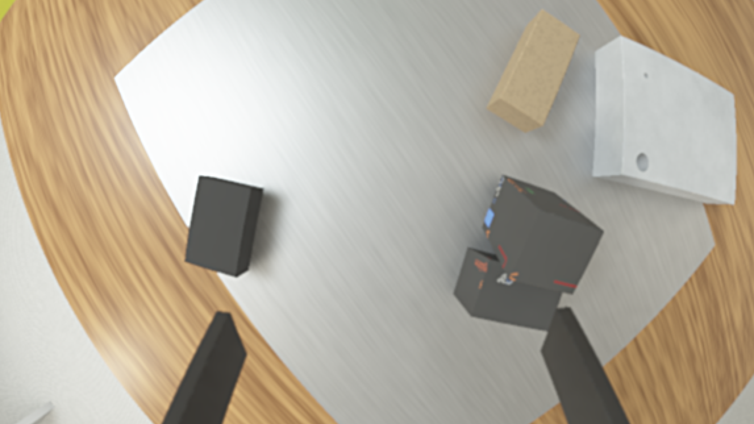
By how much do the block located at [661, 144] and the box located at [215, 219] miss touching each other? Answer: 0.252m.
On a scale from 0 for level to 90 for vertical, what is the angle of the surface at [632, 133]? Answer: 0°.
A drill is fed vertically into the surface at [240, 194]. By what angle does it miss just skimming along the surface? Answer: 90°.
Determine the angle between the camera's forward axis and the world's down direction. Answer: 3°.
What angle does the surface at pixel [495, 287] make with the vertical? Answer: 90°.
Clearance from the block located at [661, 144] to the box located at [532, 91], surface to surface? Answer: 0.035m.
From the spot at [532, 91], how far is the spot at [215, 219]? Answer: 0.226m.
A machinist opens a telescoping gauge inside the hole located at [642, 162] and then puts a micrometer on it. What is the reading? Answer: 0.014m.
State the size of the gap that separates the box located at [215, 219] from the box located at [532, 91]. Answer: 0.169m.
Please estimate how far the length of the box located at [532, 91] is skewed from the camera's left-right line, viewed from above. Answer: 62°.
